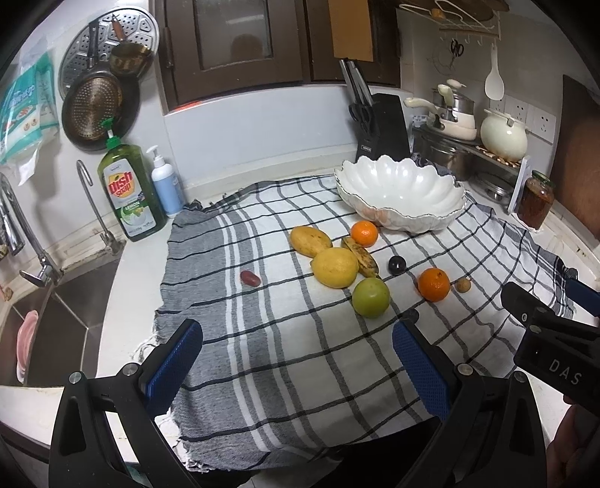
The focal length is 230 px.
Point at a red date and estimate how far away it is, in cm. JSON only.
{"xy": [250, 278], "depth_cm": 32.9}
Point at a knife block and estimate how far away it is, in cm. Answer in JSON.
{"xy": [383, 126], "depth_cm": 51.2}
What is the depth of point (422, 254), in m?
0.352
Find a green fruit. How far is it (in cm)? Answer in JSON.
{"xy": [370, 297], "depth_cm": 26.0}
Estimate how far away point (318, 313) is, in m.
0.292
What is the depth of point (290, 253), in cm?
38.3
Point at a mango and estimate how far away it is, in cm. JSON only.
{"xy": [310, 241], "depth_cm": 35.3}
